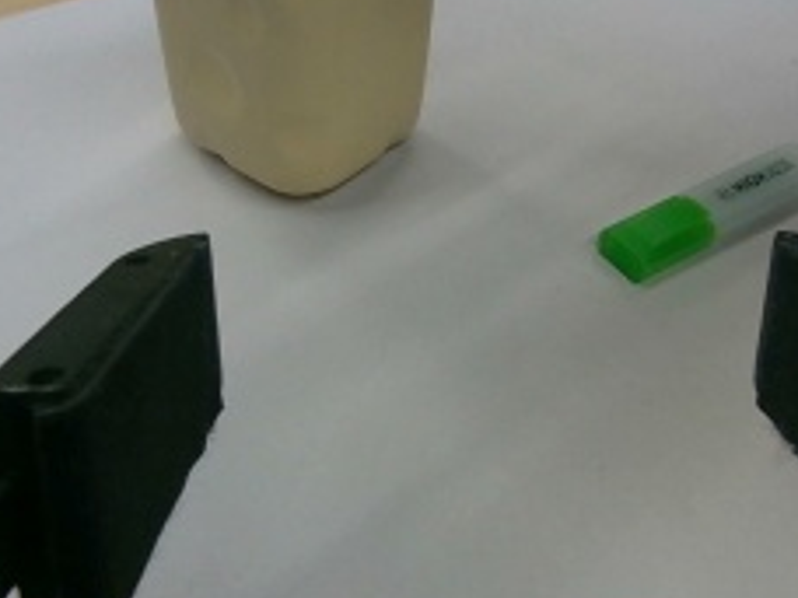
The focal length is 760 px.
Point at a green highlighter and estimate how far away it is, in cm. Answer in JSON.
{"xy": [771, 183], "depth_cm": 31.8}
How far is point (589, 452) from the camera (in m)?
0.231
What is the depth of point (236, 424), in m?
0.227
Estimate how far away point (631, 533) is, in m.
0.213
